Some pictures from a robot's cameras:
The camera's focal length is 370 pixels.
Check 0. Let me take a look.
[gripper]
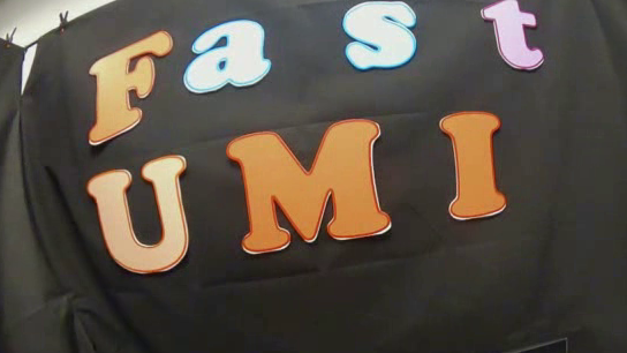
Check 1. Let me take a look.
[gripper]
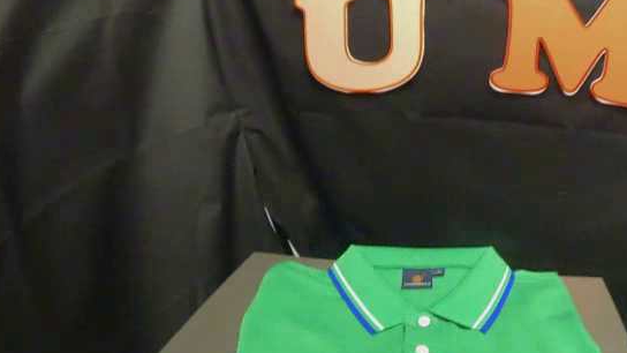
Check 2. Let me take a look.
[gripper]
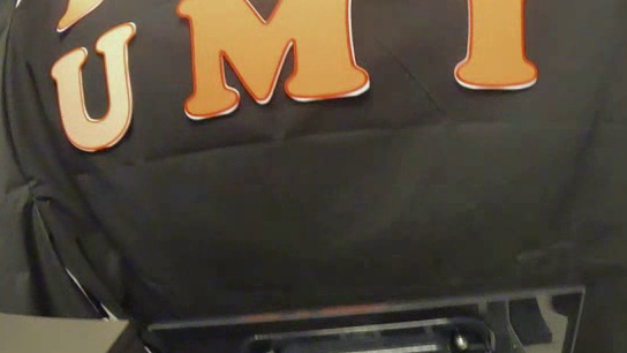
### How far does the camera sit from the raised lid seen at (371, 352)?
0.286 meters

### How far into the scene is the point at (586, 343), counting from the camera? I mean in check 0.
0.843 meters

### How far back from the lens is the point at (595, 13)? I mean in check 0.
0.940 meters

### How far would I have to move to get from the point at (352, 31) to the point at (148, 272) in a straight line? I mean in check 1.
0.735 meters

